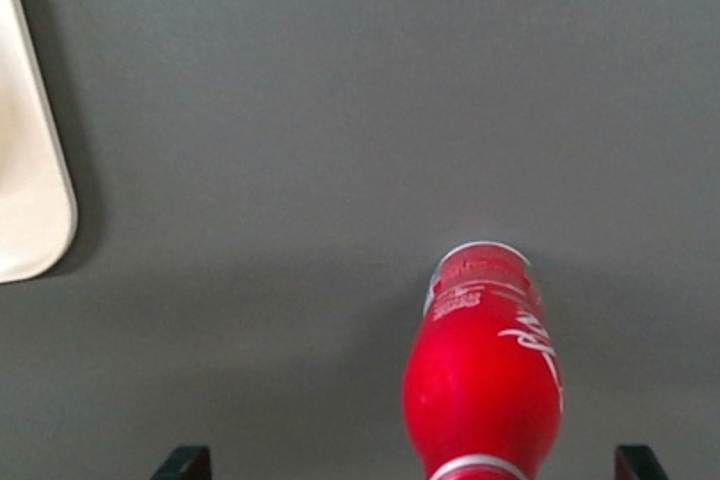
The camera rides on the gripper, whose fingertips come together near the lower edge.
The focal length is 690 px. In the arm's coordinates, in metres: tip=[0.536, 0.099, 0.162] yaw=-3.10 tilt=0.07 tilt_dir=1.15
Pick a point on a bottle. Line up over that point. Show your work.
Bottle: pixel (482, 392)
Spot straight below the gripper: (415, 407)
Error right in the image ≈ 0.017 m
Error up in the image ≈ 0.006 m
Image right, in the arm's axes = (cos(yaw), sin(yaw)) = (cos(-3.10), sin(-3.10)) = (-0.999, -0.042)
Image up, in the arm's axes = (-sin(yaw), cos(yaw)) = (0.042, -0.999)
Move = error right × image right + error up × image up = 0.017 × (-0.999, -0.042) + 0.006 × (0.042, -0.999) = (-0.017, -0.007) m
Goal = tip + move = (0.536, 0.099) + (-0.017, -0.007) = (0.519, 0.092) m
Distance to move = √((-0.017)² + (-0.007)²) = 0.018 m
Lined up before the move (within 0.02 m)? 0.018 < 0.02, so yes
